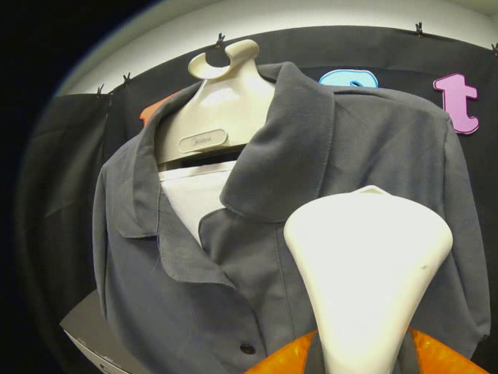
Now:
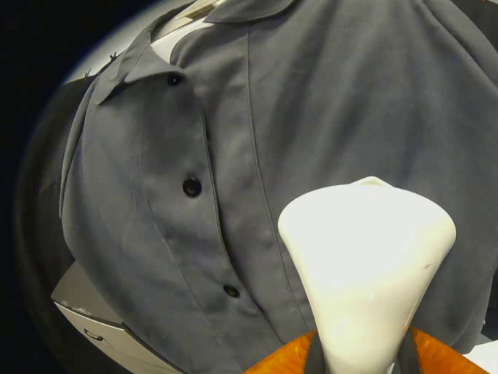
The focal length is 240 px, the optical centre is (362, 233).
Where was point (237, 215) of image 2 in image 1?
hidden
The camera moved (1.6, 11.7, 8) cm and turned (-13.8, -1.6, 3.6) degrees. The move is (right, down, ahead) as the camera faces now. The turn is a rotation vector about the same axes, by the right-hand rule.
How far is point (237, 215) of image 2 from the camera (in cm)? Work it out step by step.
Same point in image 1: hidden, so can't triangulate
Depth ~ 14.9 cm
